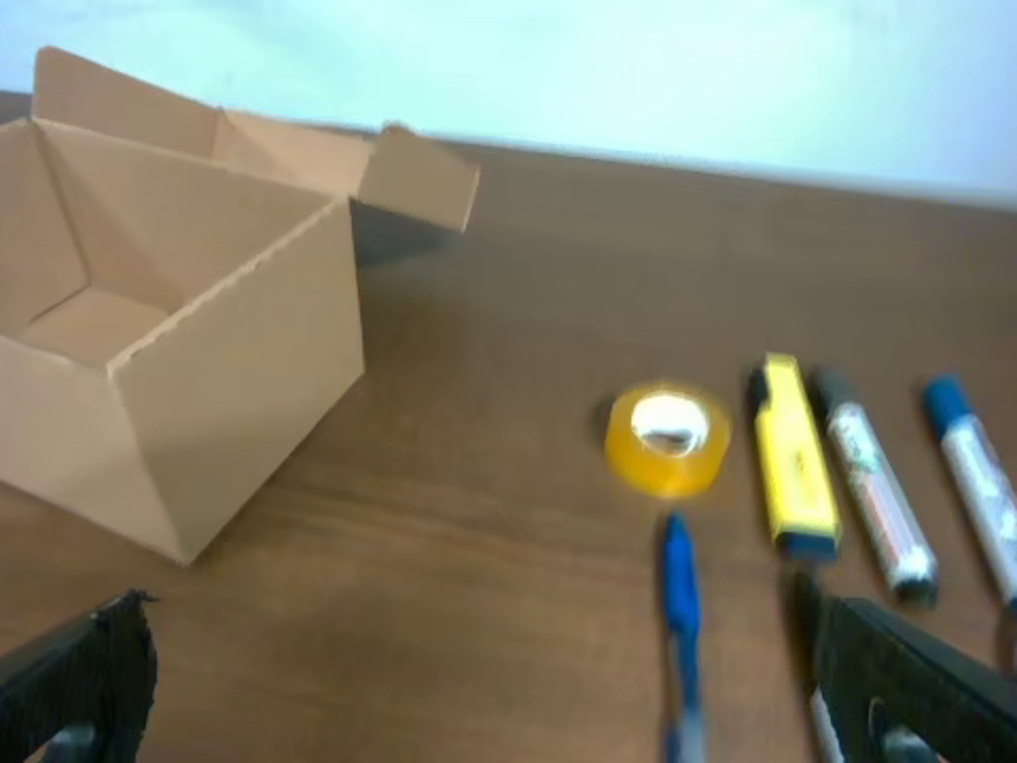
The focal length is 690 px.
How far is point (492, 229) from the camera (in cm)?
48.6
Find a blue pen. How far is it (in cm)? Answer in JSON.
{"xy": [679, 564], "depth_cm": 27.1}
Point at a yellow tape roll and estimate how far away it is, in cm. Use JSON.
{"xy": [670, 422], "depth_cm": 33.1}
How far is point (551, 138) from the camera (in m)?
0.59
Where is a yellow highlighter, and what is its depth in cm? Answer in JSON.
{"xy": [806, 526], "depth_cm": 28.2}
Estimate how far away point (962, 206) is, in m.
0.55
